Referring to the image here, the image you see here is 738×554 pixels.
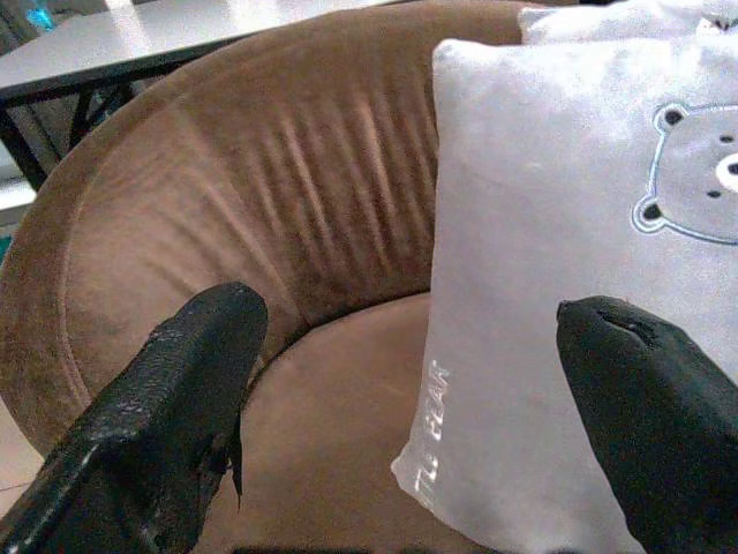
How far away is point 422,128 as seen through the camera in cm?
63.1

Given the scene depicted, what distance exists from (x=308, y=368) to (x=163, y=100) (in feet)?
1.276

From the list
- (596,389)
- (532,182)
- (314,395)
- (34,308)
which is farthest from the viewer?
(314,395)

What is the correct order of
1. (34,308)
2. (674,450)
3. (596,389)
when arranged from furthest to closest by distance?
(34,308)
(596,389)
(674,450)

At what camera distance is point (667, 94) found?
0.893ft

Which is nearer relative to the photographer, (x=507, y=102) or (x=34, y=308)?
(x=507, y=102)

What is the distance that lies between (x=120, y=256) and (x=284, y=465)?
0.288m

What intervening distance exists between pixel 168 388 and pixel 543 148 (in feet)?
0.940

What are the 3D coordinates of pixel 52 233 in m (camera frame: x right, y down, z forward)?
(-0.332, -0.043, 0.479)

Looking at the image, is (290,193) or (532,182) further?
(290,193)

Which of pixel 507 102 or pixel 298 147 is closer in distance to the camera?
pixel 507 102

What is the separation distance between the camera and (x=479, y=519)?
376 millimetres

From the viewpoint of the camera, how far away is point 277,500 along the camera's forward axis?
0.495 meters

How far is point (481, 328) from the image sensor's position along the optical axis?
341 millimetres

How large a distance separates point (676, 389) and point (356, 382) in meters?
0.552

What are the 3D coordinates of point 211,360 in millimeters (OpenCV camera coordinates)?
(-26, 13, 73)

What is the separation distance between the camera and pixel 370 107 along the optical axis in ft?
2.036

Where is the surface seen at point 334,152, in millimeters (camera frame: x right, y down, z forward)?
(-54, -161, 622)

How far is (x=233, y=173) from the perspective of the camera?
590 millimetres

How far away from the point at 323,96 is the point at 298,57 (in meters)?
0.061

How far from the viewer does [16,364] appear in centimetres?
43.7

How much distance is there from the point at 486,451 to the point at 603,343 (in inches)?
11.88

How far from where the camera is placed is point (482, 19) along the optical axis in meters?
0.620
